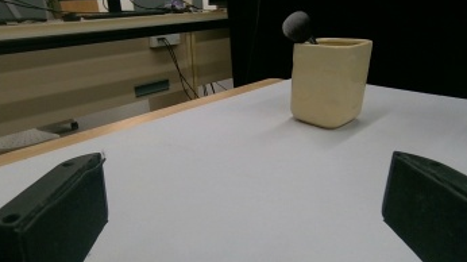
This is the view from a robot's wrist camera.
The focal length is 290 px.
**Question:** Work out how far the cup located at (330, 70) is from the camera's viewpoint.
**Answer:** 37 centimeters

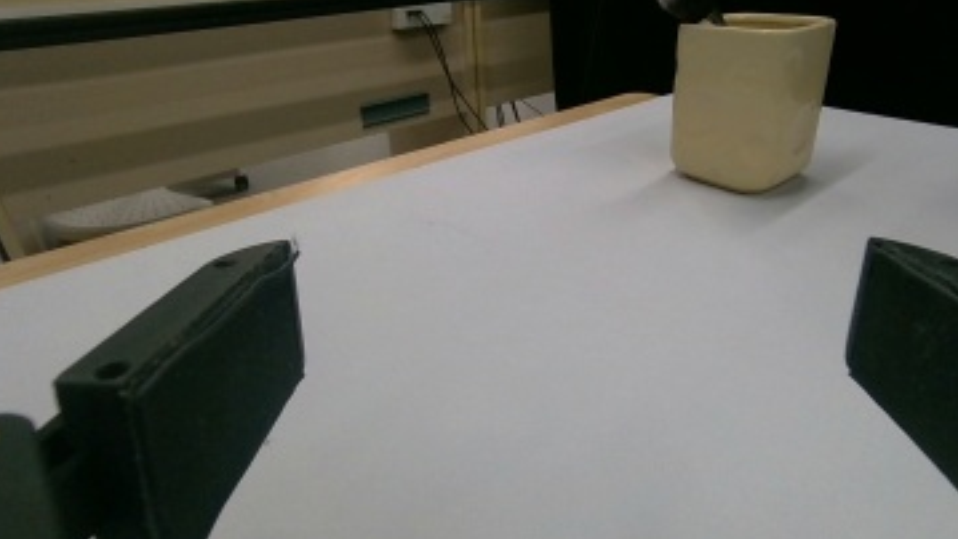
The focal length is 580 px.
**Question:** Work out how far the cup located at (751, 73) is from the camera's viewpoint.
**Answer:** 36 centimeters

